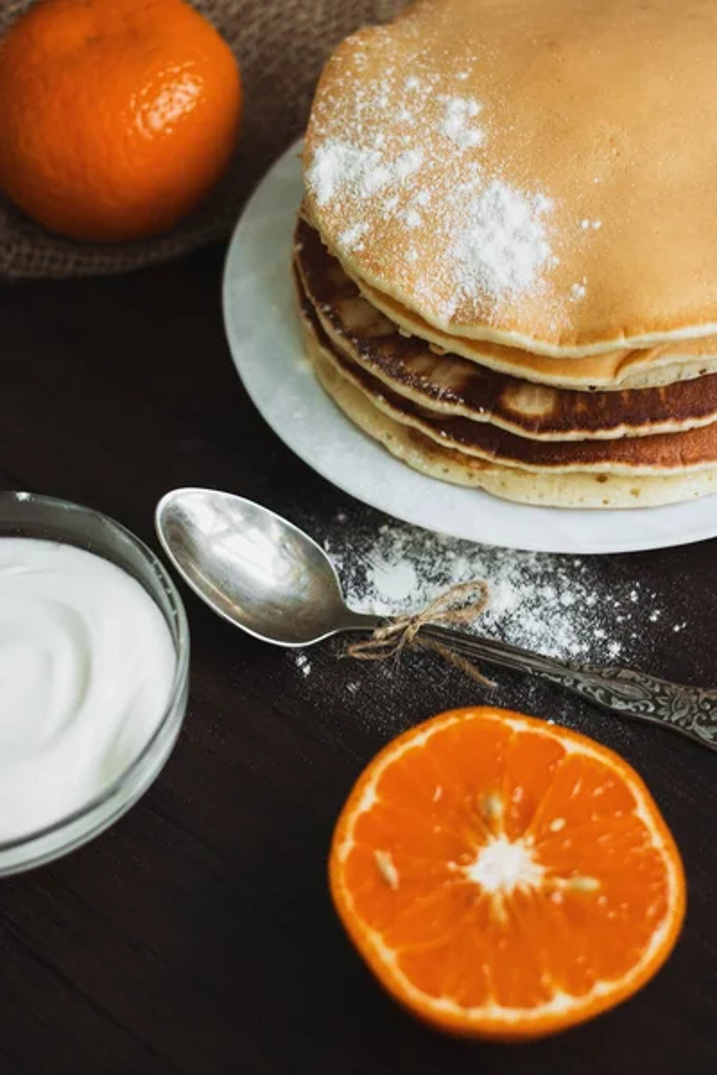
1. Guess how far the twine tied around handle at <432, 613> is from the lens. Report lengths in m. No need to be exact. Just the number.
0.37
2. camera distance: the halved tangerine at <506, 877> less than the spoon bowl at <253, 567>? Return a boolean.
true
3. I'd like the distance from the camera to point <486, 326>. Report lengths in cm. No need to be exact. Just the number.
36
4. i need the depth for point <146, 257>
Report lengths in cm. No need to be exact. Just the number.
46
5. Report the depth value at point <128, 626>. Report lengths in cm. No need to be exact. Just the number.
35
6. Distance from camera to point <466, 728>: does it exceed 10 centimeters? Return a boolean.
true
